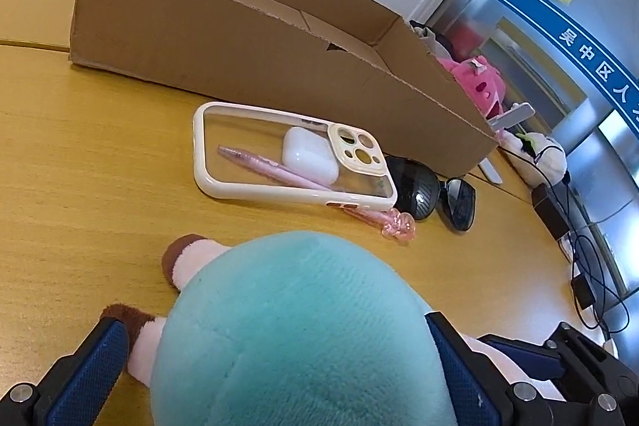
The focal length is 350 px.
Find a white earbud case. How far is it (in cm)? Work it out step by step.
Position in the image: (309, 157)
Edges: (283, 142), (339, 168)
Apparent span = √((339 - 283)² + (168 - 142)²) = 62 px
Actual span ≈ 4.3 cm
Depth = focal length · actual span / apparent span = 350 · 4.3 / 62 = 24.3 cm
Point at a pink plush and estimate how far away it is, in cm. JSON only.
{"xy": [471, 84], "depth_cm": 59.9}
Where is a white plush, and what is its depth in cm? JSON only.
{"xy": [539, 157], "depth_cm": 58.0}
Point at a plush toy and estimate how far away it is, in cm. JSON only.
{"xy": [303, 387], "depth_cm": 7.7}
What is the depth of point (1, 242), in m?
0.128
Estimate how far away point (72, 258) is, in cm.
14.3
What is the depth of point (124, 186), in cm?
18.0
